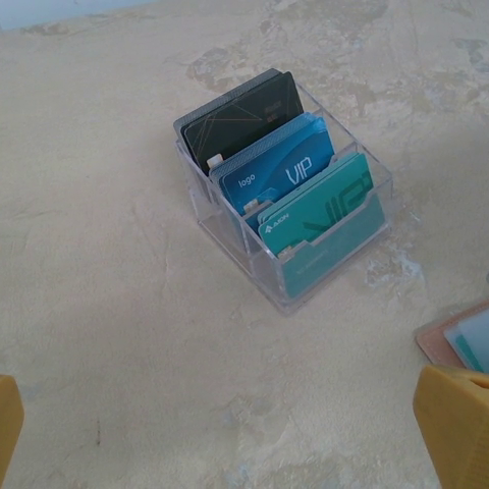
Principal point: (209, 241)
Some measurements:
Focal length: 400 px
Operator: In inches, what is the displacement from the camera's optical center to the teal credit card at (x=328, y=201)? Use the axes x right, y down, z forward.
Robot: (3.0, -1.0, 10.0)
